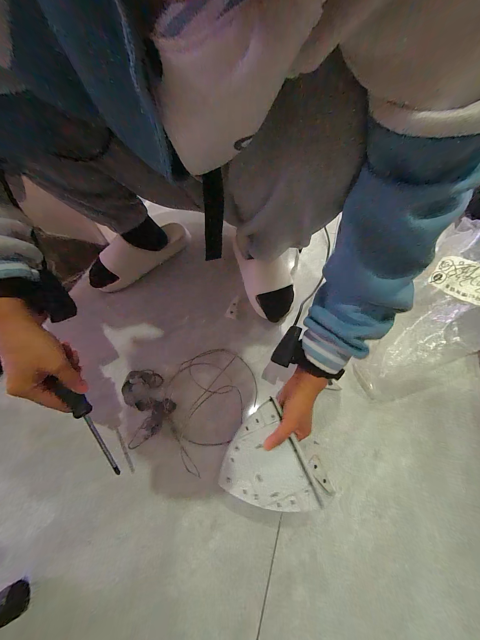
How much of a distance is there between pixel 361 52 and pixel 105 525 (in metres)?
0.630

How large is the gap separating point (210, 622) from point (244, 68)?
0.595 metres

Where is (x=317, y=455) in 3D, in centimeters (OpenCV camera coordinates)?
(13.9, 24.2, 39.6)

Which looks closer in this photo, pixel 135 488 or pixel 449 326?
pixel 135 488

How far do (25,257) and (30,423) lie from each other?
0.358 metres

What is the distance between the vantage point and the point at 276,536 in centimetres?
35.3

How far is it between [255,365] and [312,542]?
0.295 meters

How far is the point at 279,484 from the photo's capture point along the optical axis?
32.6 cm

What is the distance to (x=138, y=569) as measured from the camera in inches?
13.37

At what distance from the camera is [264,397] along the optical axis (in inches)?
17.19

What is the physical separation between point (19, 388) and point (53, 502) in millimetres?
280

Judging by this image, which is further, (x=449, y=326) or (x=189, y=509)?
(x=449, y=326)

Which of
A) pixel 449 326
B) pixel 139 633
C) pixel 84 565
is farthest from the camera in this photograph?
pixel 449 326

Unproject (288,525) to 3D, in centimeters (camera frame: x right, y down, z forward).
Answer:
(7.9, 33.4, 35.9)

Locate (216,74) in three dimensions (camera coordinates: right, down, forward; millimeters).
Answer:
(-14, -143, 129)

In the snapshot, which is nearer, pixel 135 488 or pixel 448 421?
pixel 135 488

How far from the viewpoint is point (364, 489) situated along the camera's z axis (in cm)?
38.2

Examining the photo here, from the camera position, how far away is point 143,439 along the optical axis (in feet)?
1.305

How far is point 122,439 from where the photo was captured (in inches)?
15.97

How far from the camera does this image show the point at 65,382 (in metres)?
0.277

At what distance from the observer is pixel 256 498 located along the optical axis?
32.8 centimetres

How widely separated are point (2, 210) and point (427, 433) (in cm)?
73.4

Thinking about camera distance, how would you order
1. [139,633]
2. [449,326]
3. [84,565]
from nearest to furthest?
[139,633]
[84,565]
[449,326]
